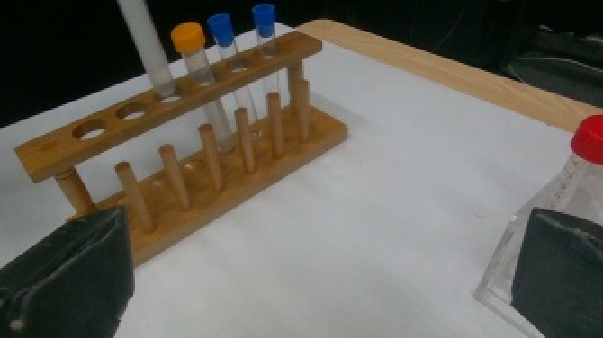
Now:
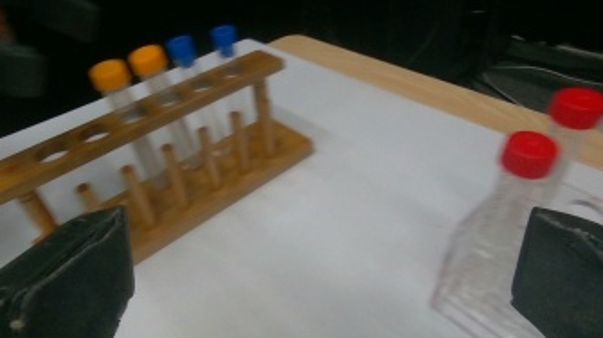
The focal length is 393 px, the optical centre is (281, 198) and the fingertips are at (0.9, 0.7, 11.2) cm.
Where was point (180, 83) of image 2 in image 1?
[217, 63]
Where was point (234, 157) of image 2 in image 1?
[268, 140]
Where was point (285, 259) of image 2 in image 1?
[321, 246]
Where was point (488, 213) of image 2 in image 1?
[550, 201]
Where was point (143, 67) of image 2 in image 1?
[183, 44]
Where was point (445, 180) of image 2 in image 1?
[486, 169]
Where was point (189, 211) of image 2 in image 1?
[224, 194]
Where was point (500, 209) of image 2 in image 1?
[563, 198]
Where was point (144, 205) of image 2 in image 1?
[180, 186]
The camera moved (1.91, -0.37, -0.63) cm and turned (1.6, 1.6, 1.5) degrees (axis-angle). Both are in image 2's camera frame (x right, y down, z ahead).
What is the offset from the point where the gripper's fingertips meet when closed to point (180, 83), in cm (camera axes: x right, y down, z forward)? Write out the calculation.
Same point in image 1: (217, 63)
Lens distortion: small
Corrected for the turn = (217, 63) rotated by (-1.6, -1.6, -1.5) degrees = (203, 76)
Shift in x = 203 - 180 = 23 px
Pixels from centre = 203 - 281 = -78 px
Depth = (focal length * move right - pixels from centre * move ahead) / shift = (393 * 1.91 - (-78) * (-0.63)) / 23 = (750.63 - 49.14) / 23 = 701.49 / 23 = 30.5 cm
Right of the camera = (x - centre x) * depth / focal length = (180 - 281) * 30.5 / 393 = -7.8 cm
Down from the camera = (y - centre y) * depth / focal length = (83 - 198) * 30.5 / 393 = -8.9 cm
From the fingertips = (right, down, depth) - fingertips = (-7.8, -8.9, 30.5) - (0.9, 0.7, 11.2) = (-8.7, -9.6, 19.3) cm
If I closed now, would that point be between the fingertips? no
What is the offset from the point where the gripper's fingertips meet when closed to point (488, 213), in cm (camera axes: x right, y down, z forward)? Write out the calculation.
Same point in image 1: (550, 201)
Lens distortion: small
Corrected for the turn = (550, 201) rotated by (-1.6, -1.6, -1.5) degrees = (534, 205)
Shift in x = 534 - 488 = 46 px
Pixels from centre = 534 - 281 = 253 px
Depth = (focal length * move right - pixels from centre * move ahead) / shift = (393 * 1.91 - 253 * (-0.63)) / 46 = (750.63 - (-159.39)) / 46 = 910.02 / 46 = 19.8 cm
Right of the camera = (x - centre x) * depth / focal length = (488 - 281) * 19.8 / 393 = 10.4 cm
Down from the camera = (y - centre y) * depth / focal length = (213 - 198) * 19.8 / 393 = 0.8 cm
From the fingertips = (right, down, depth) - fingertips = (10.4, 0.8, 19.8) - (0.9, 0.7, 11.2) = (9.5, 0.1, 8.6) cm
If I closed now, would that point be between the fingertips? no
